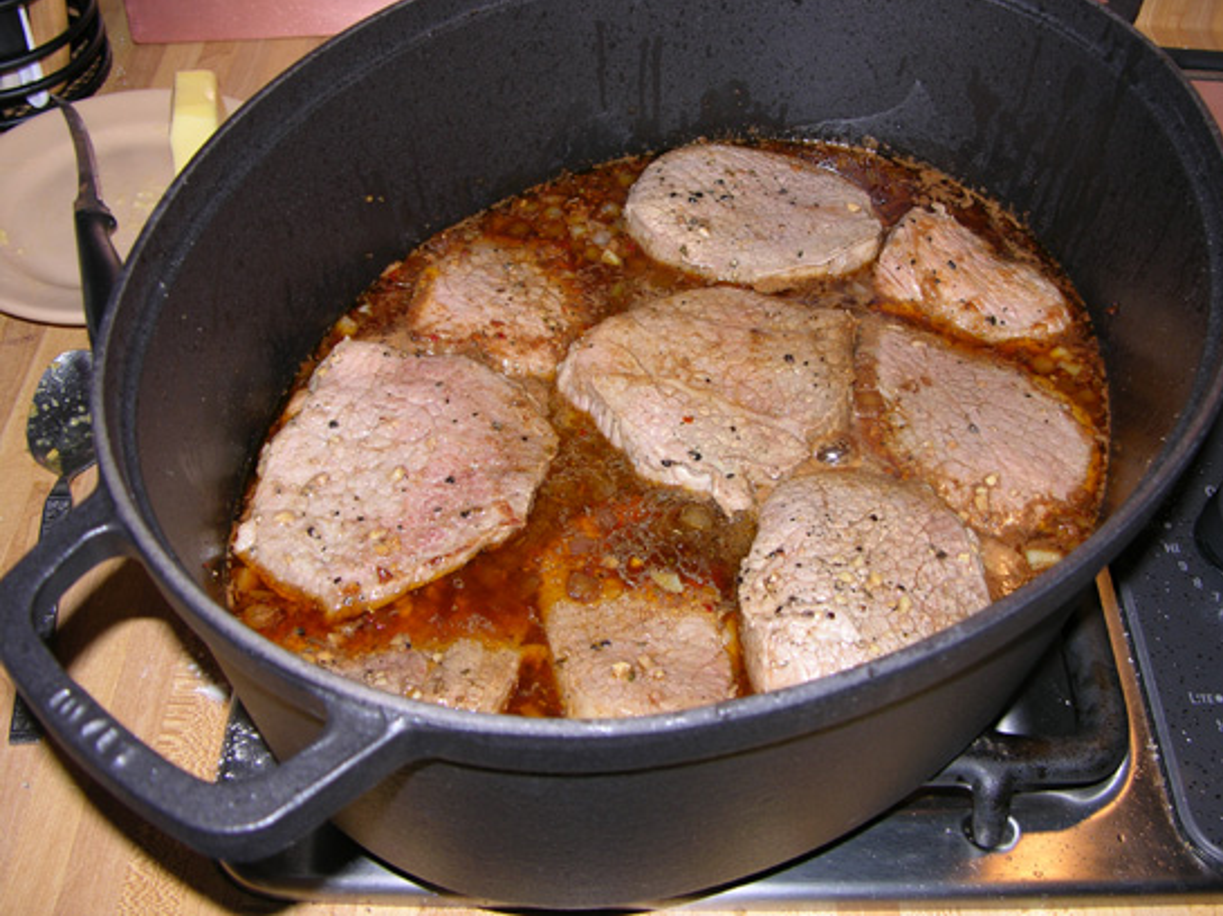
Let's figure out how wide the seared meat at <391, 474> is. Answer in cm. 10.3cm
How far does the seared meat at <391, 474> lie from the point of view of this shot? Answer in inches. 20.4in
